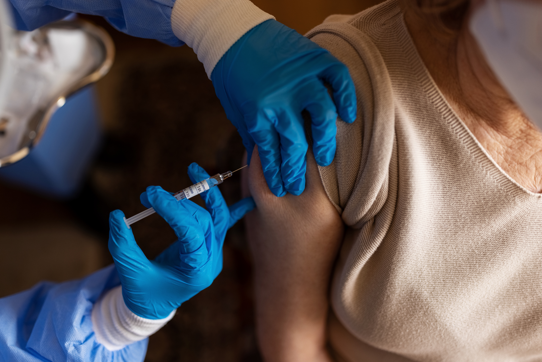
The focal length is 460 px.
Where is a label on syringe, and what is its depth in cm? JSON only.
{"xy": [192, 190], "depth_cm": 46.9}
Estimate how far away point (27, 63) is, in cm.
67.8
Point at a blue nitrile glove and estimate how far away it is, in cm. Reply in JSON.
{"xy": [281, 100], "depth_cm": 41.3}
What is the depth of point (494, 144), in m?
0.437
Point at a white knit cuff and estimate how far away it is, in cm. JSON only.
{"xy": [121, 321], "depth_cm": 48.5}
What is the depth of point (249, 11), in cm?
44.0
